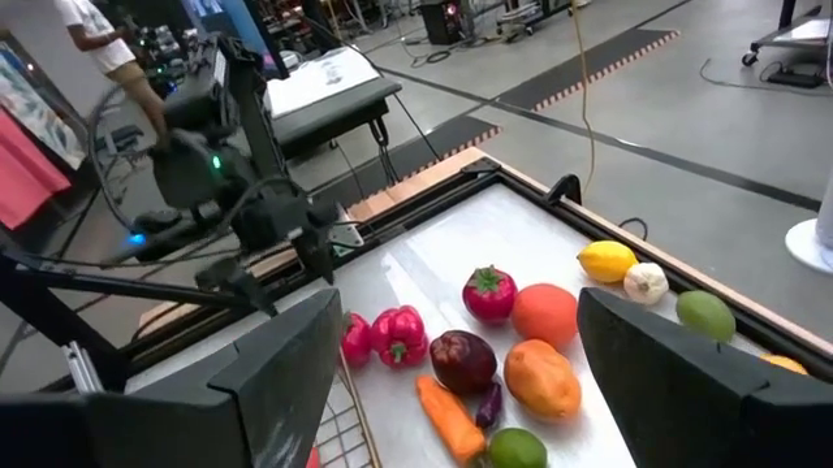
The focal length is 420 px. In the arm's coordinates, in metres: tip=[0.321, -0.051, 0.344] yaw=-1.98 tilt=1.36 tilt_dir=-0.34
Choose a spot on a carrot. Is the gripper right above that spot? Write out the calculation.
Carrot: pixel (461, 434)
Spot straight below the gripper: below the image
Error right in the image: about -0.073 m
Error up in the image: about 0.159 m
Image right, in the arm's axes = (cos(yaw), sin(yaw)) = (cos(-1.98), sin(-1.98)) = (-0.398, -0.917)
Image up, in the arm's axes = (-sin(yaw), cos(yaw)) = (0.917, -0.398)
Move = error right * image right + error up * image up = -0.073 * (-0.398, -0.917) + 0.159 * (0.917, -0.398) = (0.175, 0.004) m
Goal = tip + move = (0.321, -0.051) + (0.175, 0.004) = (0.496, -0.047) m
Length of the move = sqrt(0.175^2 + 0.004^2) = 0.175 m
Lined up (within 0.02 m)? 0.175 >= 0.02, so no
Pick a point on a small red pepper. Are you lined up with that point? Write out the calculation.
Small red pepper: pixel (397, 330)
Spot straight below the gripper: below the image
Error right in the image: about -0.136 m
Error up in the image: about 0.290 m
Image right, in the arm's axes = (cos(yaw), sin(yaw)) = (cos(-1.98), sin(-1.98)) = (-0.398, -0.917)
Image up, in the arm's axes = (-sin(yaw), cos(yaw)) = (0.917, -0.398)
Move = error right * image right + error up * image up = -0.136 * (-0.398, -0.917) + 0.290 * (0.917, -0.398) = (0.320, 0.009) m
Goal = tip + move = (0.321, -0.051) + (0.320, 0.009) = (0.641, -0.042) m
Length of the move = sqrt(0.320^2 + 0.009^2) = 0.320 m
Lined up (within 0.02 m)? 0.320 >= 0.02, so no
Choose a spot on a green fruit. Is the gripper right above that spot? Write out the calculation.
Green fruit: pixel (516, 447)
Spot straight below the gripper: below the image
Error right in the image: about -0.023 m
Error up in the image: about 0.135 m
Image right, in the arm's axes = (cos(yaw), sin(yaw)) = (cos(-1.98), sin(-1.98)) = (-0.398, -0.917)
Image up, in the arm's axes = (-sin(yaw), cos(yaw)) = (0.917, -0.398)
Move = error right * image right + error up * image up = -0.023 * (-0.398, -0.917) + 0.135 * (0.917, -0.398) = (0.133, -0.033) m
Goal = tip + move = (0.321, -0.051) + (0.133, -0.033) = (0.454, -0.084) m
Length of the move = sqrt(0.133^2 + (-0.033)^2) = 0.137 m
Lined up (within 0.02 m)? 0.137 >= 0.02, so no
